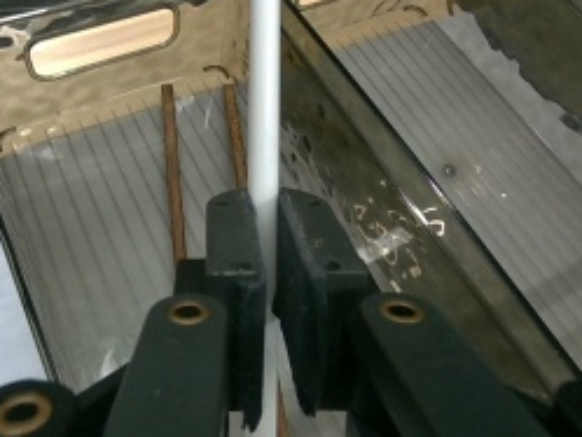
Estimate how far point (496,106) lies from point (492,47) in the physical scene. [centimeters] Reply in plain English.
4.4 centimetres or so.
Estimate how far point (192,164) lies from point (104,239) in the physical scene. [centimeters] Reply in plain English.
6.7 centimetres or so.
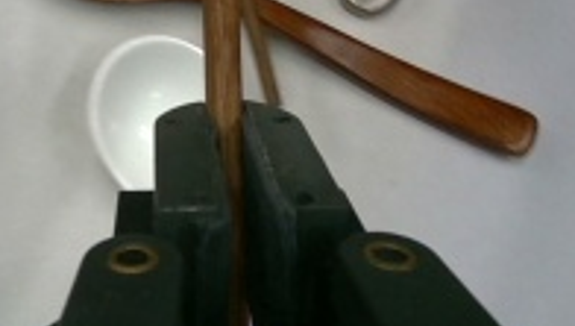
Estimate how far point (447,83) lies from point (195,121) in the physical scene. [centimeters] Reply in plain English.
12.4 centimetres or so.
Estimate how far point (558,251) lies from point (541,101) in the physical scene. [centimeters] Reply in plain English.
4.7 centimetres or so.
